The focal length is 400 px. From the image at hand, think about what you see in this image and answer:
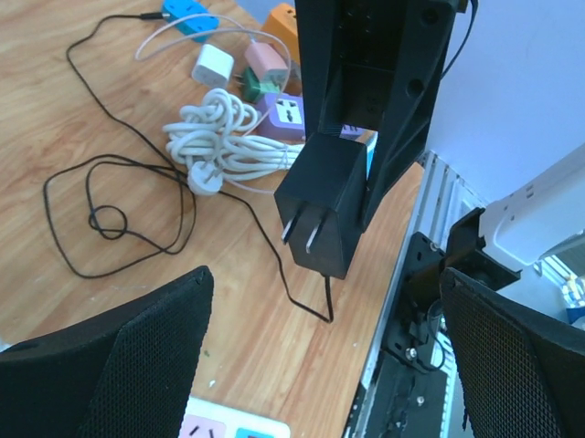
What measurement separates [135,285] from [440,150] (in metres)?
0.574

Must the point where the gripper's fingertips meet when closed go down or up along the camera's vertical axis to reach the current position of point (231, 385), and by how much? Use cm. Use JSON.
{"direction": "down", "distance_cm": 12.6}

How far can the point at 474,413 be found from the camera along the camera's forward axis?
0.344 feet

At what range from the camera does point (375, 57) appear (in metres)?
0.217

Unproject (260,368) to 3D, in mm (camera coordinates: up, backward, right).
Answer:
(-139, -369, -30)

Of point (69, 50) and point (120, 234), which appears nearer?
point (120, 234)

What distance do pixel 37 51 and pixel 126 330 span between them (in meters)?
0.429

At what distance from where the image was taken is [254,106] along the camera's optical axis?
1.700 feet

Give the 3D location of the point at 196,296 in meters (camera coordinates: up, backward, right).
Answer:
(-0.025, -0.132, -0.031)

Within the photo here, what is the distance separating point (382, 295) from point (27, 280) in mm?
363

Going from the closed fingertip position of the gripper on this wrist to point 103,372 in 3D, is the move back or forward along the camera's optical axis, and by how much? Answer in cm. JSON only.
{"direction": "back", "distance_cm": 6.9}

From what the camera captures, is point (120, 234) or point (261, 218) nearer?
point (120, 234)

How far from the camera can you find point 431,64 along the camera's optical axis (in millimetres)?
184

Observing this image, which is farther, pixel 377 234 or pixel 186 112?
pixel 377 234

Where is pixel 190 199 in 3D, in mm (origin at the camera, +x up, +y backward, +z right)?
(20, -416, -104)

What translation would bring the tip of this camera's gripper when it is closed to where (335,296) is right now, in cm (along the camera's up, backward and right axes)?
(-6.8, -30.1, 3.8)

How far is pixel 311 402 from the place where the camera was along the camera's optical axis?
37.7 centimetres

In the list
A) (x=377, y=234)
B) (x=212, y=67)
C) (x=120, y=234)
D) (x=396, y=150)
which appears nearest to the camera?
(x=396, y=150)

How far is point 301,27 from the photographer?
0.201 meters

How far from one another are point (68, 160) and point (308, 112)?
0.859 feet

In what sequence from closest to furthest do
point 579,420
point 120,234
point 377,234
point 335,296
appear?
point 579,420 → point 120,234 → point 335,296 → point 377,234

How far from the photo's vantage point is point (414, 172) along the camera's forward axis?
65.4 centimetres

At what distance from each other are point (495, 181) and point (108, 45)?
0.645 meters

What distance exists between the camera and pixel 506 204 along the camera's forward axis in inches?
14.91

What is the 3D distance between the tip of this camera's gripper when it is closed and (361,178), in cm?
7.2

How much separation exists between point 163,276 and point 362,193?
0.226 meters

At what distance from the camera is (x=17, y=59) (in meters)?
0.394
